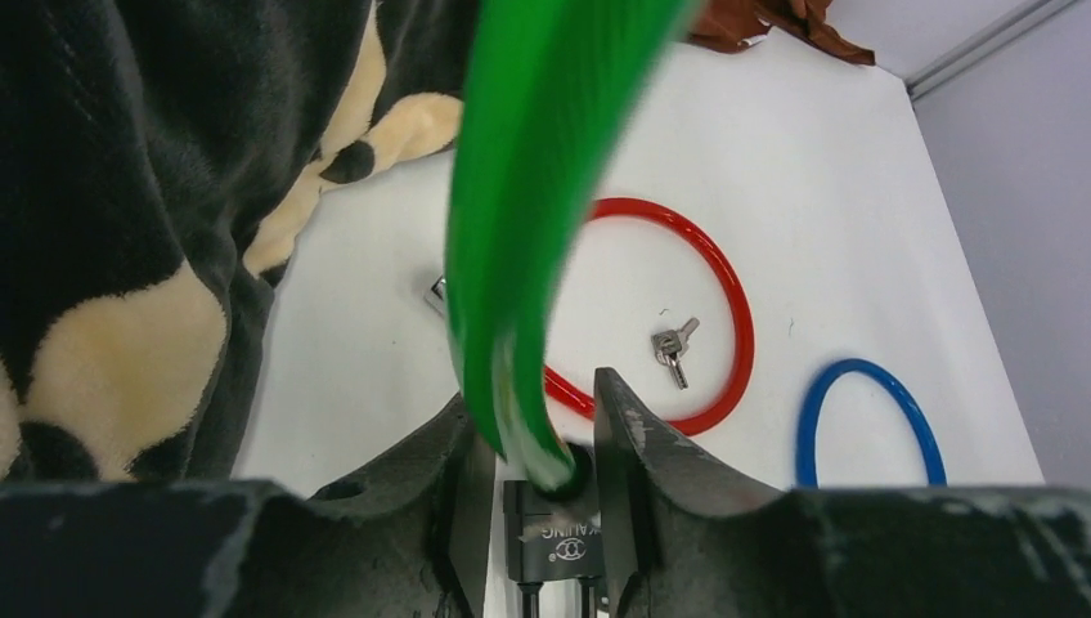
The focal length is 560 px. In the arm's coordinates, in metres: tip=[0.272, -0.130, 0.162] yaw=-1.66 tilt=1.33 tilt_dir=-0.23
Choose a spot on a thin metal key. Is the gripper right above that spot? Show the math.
Thin metal key: pixel (672, 340)
Where the gripper would land: (397, 459)
Gap right in the image ≈ 0.177 m
Gap up in the image ≈ 0.090 m
Image right, in the arm's axes = (cos(yaw), sin(yaw)) = (cos(-1.66), sin(-1.66)) = (-0.089, -0.996)
Image up, in the arm's axes = (-sin(yaw), cos(yaw)) = (0.996, -0.089)
Move = gap right × image right + gap up × image up = 0.177 × (-0.089, -0.996) + 0.090 × (0.996, -0.089) = (0.074, -0.184) m
Goal = tip + move = (0.272, -0.130) + (0.074, -0.184) = (0.346, -0.314) m
Length of the move = √(0.074² + (-0.184)²) = 0.198 m
Lined up (within 0.02 m)? 0.198 ≥ 0.02, so no
